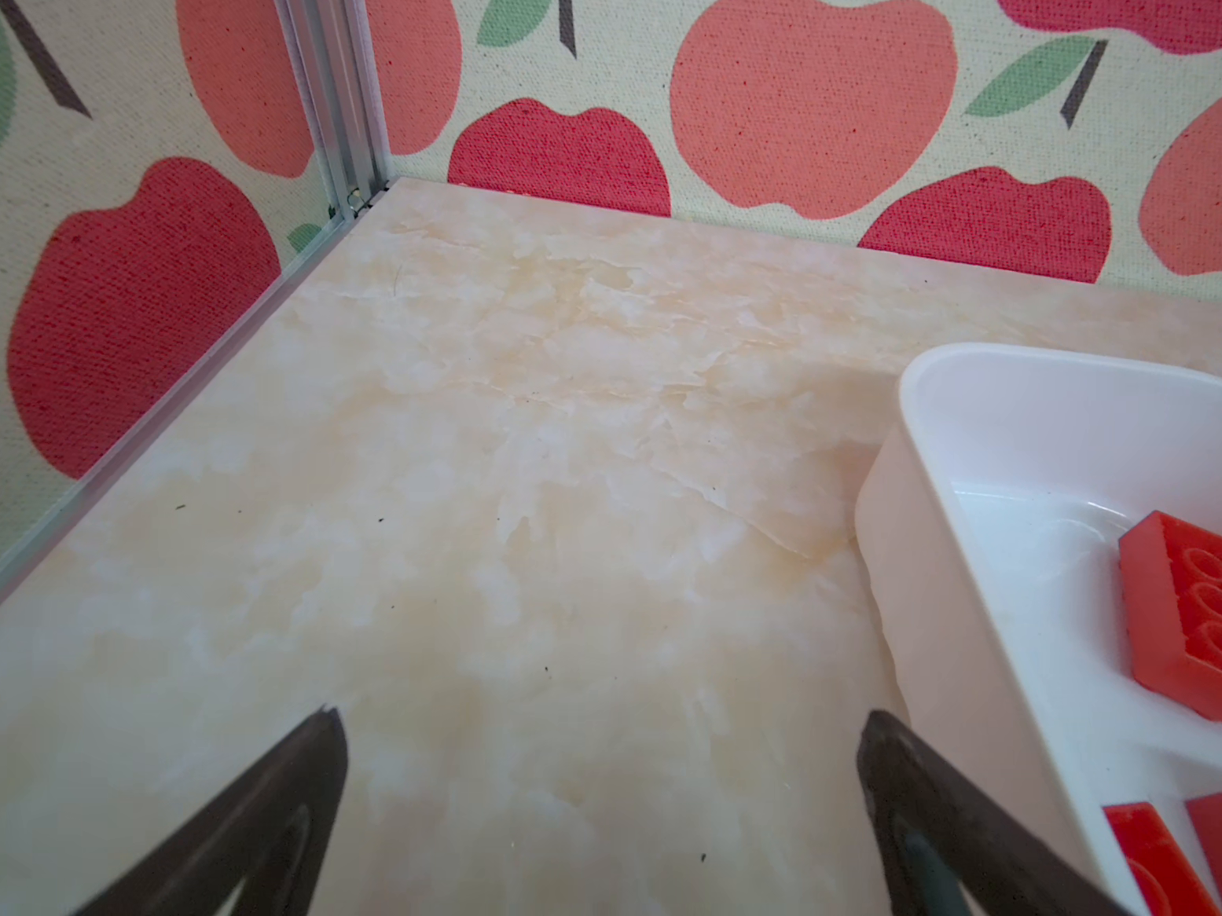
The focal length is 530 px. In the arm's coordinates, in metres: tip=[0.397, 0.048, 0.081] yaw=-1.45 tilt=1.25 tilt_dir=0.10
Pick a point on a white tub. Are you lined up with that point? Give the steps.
White tub: pixel (1043, 446)
Where the gripper would land if lowered vertically: (581, 828)
Gap right in the picture ≈ 0.189 m
Gap up in the picture ≈ 0.119 m
Picture right, in the arm's axes = (cos(yaw), sin(yaw)) = (cos(-1.45), sin(-1.45)) = (0.121, -0.993)
Picture up, in the arm's axes = (-sin(yaw), cos(yaw)) = (0.993, 0.121)
Move = gap right * picture right + gap up * picture up = 0.189 * (0.121, -0.993) + 0.119 * (0.993, 0.121) = (0.141, -0.173) m
Target = tip + move = (0.397, 0.048) + (0.141, -0.173) = (0.538, -0.125) m
Length of the move = sqrt(0.141^2 + (-0.173)^2) = 0.223 m
Lined up (within 0.02 m)? 0.223 >= 0.02, so no
